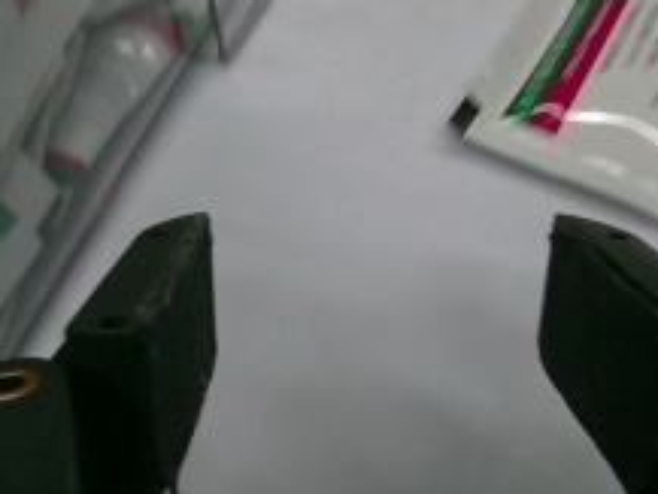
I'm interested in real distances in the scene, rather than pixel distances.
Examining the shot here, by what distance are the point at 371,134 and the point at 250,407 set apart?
0.243ft

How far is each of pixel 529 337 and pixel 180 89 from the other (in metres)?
0.109

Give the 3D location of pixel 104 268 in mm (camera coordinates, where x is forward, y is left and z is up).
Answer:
(146, 50, -5)

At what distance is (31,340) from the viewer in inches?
5.38

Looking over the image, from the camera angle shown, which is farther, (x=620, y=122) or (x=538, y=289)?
(x=620, y=122)

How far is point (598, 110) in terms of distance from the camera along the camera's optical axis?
6.53 inches

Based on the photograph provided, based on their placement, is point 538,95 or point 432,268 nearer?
point 432,268

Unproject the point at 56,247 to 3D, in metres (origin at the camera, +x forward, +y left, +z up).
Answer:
(0.136, 0.057, 0.000)

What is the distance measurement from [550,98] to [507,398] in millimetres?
82

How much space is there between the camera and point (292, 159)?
16.1 cm

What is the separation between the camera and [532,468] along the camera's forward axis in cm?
12.0

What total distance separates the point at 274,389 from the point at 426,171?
2.50 inches

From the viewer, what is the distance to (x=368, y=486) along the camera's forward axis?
11.9cm

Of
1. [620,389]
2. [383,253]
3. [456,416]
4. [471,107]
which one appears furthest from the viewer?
[471,107]

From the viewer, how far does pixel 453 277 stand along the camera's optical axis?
0.465ft

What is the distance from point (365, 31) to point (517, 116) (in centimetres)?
5.0

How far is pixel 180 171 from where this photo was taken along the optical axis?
6.32 inches

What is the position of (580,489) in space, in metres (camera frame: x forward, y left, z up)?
(0.118, -0.045, -0.043)

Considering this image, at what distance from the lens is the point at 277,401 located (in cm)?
12.9

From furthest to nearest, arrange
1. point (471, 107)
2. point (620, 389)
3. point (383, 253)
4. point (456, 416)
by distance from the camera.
1. point (471, 107)
2. point (383, 253)
3. point (456, 416)
4. point (620, 389)

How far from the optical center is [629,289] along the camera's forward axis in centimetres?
7.9

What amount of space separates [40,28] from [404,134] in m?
0.086
